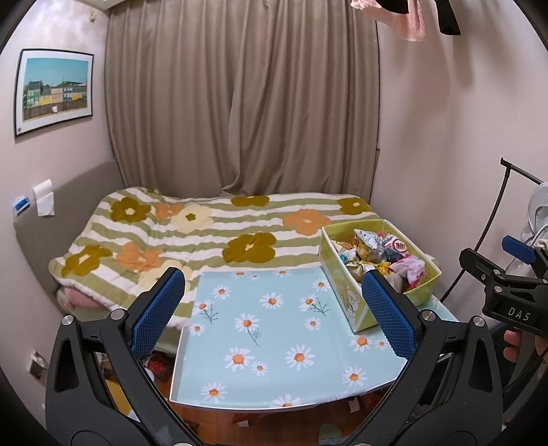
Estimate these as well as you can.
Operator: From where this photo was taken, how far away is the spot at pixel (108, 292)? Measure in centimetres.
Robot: 62.2 cm.
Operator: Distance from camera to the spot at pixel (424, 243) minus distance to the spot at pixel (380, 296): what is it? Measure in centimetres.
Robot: 92.9 cm.
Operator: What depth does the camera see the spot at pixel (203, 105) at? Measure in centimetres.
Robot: 135.8 cm.
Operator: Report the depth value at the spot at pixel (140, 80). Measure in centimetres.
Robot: 115.6 cm.
